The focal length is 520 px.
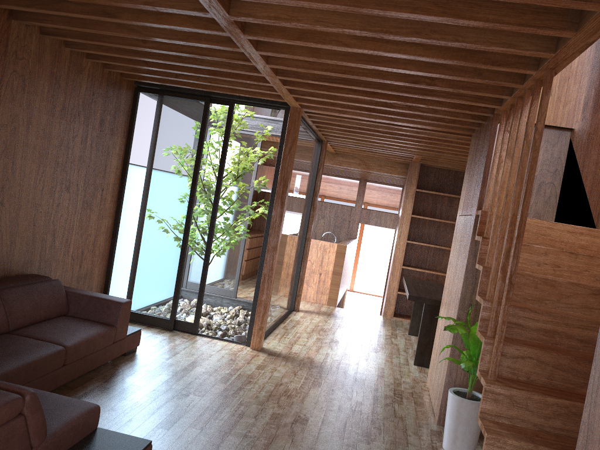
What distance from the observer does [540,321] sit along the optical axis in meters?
2.92

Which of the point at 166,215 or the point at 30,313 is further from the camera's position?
the point at 166,215

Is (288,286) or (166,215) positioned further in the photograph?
(288,286)

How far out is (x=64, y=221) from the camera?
4314 mm

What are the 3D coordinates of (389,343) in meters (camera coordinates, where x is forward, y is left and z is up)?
(6.04, -0.95, -1.34)

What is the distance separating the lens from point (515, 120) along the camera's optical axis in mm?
3188

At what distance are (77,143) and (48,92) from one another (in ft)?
1.77

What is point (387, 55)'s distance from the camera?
2801 mm

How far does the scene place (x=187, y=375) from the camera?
393cm

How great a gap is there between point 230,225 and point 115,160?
1.57 metres

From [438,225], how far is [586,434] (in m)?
6.60

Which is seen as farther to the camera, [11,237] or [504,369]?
[11,237]

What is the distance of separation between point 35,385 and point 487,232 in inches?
115

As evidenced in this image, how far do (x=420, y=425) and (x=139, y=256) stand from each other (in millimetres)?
3027

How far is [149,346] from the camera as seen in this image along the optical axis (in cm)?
446

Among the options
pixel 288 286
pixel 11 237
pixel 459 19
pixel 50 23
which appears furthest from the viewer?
pixel 288 286

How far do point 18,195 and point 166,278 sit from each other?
166 centimetres

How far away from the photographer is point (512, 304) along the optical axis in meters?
3.00

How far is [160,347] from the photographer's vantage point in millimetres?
4497

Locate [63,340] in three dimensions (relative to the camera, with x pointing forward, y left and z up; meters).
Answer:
(3.32, 1.57, -0.72)

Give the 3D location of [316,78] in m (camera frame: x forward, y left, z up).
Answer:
(3.66, -0.06, 1.05)

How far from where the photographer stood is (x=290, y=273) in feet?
20.7

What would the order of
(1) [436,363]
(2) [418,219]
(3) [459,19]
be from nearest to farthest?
(3) [459,19]
(1) [436,363]
(2) [418,219]
